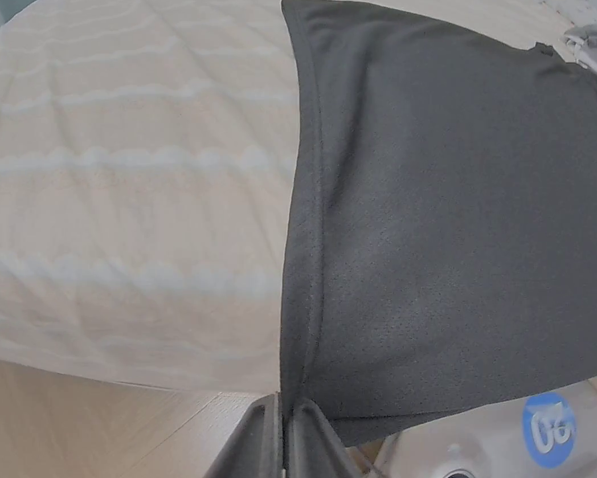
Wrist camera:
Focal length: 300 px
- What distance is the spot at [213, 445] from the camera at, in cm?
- Its depth is about 42.7 cm.
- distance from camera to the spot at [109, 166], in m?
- Around 0.164 m.
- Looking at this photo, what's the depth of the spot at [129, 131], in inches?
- The camera is 7.1 in from the spot at [129, 131].
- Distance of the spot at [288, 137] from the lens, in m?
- Its depth is about 0.192 m.
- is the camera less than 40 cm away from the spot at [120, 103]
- Yes
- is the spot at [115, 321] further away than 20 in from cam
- No
